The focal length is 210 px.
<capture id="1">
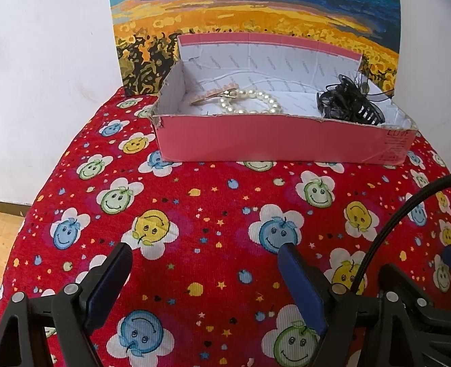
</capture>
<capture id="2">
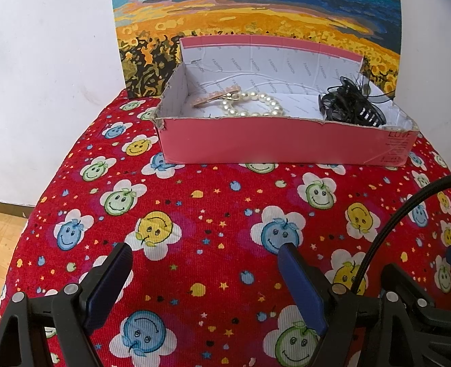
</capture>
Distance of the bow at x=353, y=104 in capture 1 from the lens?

198 mm

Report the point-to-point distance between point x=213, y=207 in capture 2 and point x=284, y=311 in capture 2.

89 mm

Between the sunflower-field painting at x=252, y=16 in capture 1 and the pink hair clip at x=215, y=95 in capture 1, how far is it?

143 mm

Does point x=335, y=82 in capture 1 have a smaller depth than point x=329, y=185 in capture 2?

Nope

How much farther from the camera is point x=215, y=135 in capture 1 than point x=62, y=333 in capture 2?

127 mm

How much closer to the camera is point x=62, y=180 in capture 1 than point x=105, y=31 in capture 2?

93 mm

